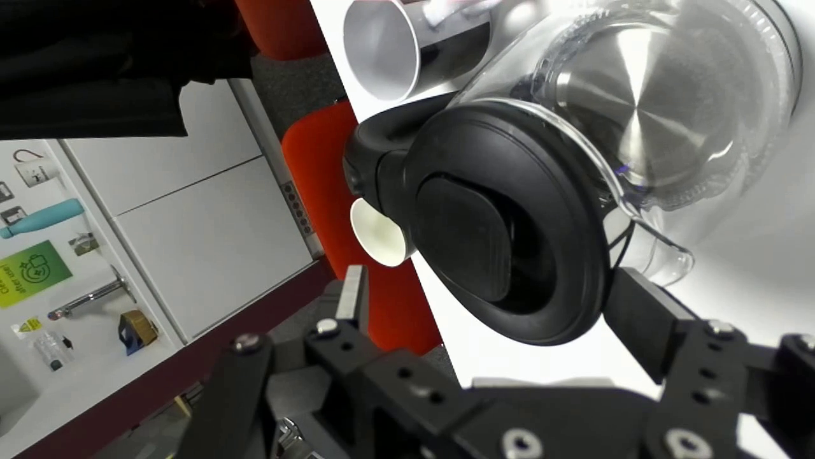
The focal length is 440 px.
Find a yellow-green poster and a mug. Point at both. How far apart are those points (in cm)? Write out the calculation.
Yellow-green poster: at (35, 269), depth: about 194.4 cm
Mug: at (417, 42), depth: about 32.3 cm
Difference across the image: about 167.2 cm
Depth difference = 194.4 - 32.3 = 162.1 cm
Total distance = sqrt(difference across the image^2 + depth difference^2) = sqrt(167.2^2 + 162.1^2) = 232.9 cm
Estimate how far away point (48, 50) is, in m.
0.729
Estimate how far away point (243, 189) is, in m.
2.045
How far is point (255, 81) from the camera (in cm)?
208.5
